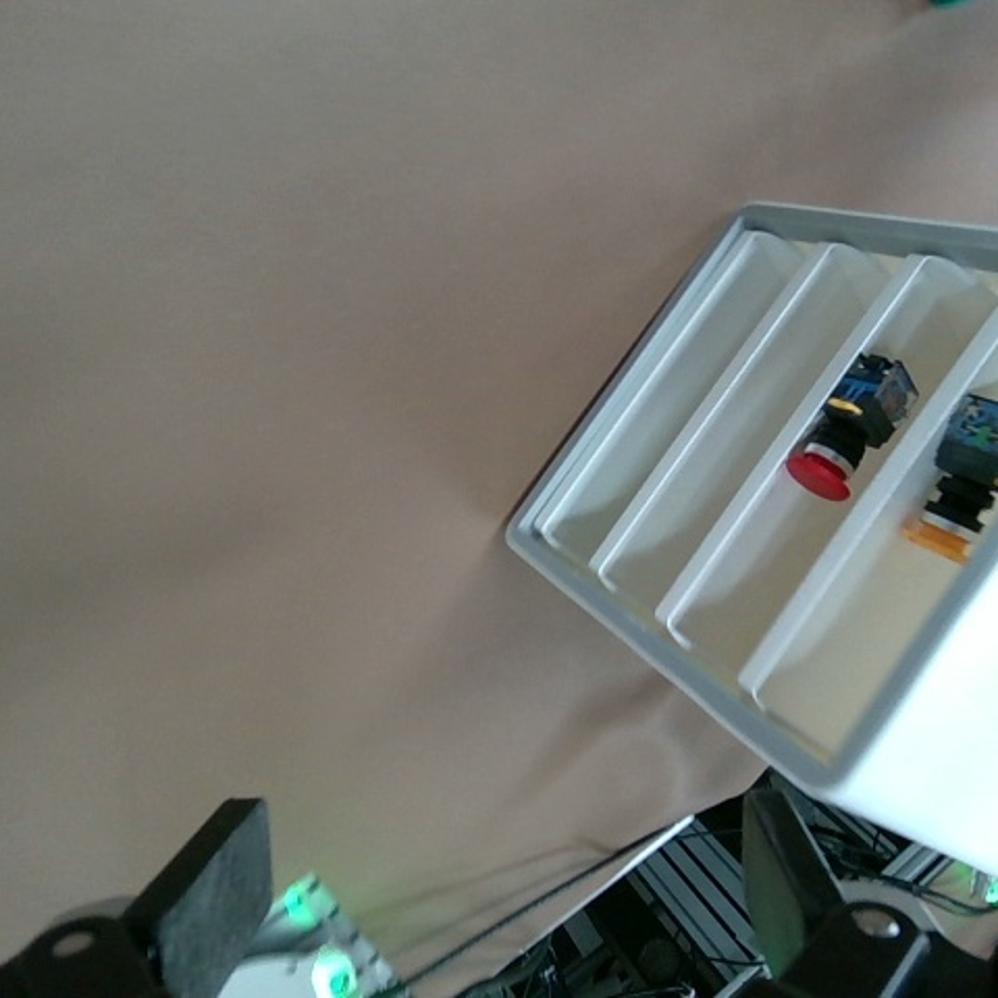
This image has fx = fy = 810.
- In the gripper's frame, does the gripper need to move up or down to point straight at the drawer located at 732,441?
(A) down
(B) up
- B
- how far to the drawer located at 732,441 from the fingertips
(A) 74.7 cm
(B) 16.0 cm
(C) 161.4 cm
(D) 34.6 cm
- D
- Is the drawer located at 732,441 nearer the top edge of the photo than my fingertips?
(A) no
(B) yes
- B
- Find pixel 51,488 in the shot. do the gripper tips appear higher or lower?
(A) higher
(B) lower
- B
